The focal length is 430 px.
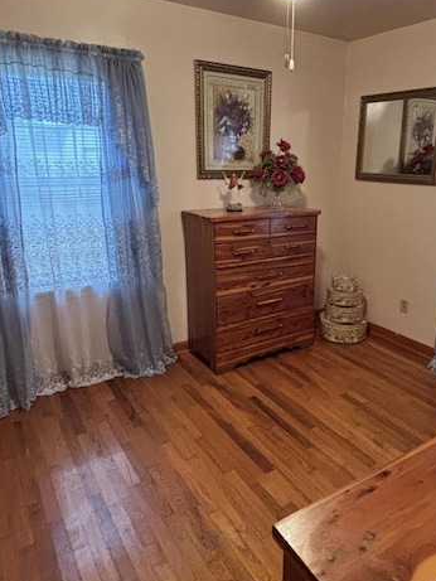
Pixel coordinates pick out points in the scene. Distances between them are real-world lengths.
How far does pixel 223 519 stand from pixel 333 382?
1.33 m

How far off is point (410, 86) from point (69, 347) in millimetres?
2990

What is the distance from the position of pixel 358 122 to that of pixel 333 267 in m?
1.28

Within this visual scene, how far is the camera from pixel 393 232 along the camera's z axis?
10.7 feet

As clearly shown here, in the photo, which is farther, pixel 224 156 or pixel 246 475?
pixel 224 156

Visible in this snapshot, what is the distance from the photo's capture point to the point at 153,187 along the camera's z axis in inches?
112

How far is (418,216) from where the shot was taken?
9.98 ft

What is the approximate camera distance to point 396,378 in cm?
290

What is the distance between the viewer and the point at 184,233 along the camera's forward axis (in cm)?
318

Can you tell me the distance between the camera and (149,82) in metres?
2.82

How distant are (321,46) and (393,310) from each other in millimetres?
2212

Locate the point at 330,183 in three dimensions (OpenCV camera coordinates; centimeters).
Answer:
(102, -95, 368)

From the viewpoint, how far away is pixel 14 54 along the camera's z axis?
2409 mm

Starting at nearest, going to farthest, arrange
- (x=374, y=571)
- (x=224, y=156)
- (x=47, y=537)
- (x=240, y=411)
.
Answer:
(x=374, y=571) < (x=47, y=537) < (x=240, y=411) < (x=224, y=156)

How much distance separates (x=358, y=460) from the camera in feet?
6.99

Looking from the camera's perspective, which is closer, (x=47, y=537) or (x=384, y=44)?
(x=47, y=537)

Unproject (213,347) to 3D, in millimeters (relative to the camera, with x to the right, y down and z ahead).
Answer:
(-6, 390, 3023)

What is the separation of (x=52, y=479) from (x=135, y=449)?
15.5 inches

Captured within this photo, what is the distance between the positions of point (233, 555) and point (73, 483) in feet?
2.82

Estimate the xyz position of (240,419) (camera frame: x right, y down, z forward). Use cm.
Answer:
(15, 75, 254)

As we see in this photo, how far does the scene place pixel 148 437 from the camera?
7.95 feet

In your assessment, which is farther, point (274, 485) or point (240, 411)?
point (240, 411)

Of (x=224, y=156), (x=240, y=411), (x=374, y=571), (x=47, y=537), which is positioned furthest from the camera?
(x=224, y=156)
